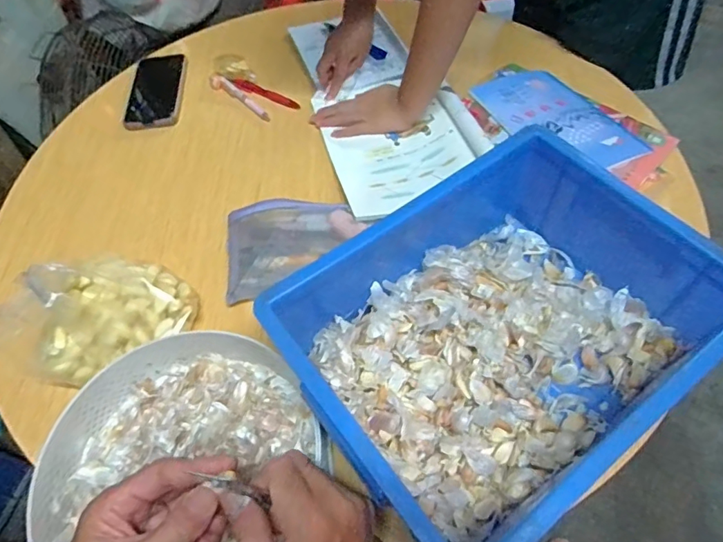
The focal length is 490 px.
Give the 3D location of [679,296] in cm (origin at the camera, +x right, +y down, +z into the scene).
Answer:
(30.2, 2.4, 45.0)

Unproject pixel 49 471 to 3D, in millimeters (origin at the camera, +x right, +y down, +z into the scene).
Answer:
(-268, 173, 420)

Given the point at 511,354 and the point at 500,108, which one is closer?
the point at 511,354

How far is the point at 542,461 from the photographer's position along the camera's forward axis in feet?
1.366

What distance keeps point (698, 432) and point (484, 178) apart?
0.840 m

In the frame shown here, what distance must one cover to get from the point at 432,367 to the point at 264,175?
0.363 m

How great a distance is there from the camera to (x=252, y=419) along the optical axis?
45.5 centimetres

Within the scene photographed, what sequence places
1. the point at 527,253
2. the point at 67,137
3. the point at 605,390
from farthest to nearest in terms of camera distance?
the point at 67,137
the point at 527,253
the point at 605,390

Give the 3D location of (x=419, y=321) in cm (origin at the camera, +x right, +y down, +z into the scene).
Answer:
(5.9, 5.1, 48.5)

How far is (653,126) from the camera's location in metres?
0.687

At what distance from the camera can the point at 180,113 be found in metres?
0.764

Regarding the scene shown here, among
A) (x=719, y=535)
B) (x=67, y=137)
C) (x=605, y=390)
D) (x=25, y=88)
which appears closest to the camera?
(x=605, y=390)

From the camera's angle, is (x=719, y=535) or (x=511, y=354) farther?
(x=719, y=535)

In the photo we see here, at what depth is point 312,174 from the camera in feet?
2.165

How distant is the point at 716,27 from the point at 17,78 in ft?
7.916

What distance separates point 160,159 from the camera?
0.715 meters

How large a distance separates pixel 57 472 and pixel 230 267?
260 millimetres

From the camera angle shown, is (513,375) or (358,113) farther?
(358,113)

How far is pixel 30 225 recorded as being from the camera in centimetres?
65.4

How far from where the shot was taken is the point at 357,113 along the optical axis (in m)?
0.705

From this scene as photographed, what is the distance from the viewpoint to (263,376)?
19.61 inches

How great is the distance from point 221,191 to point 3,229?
28.6 centimetres

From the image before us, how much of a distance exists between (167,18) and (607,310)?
1.218m
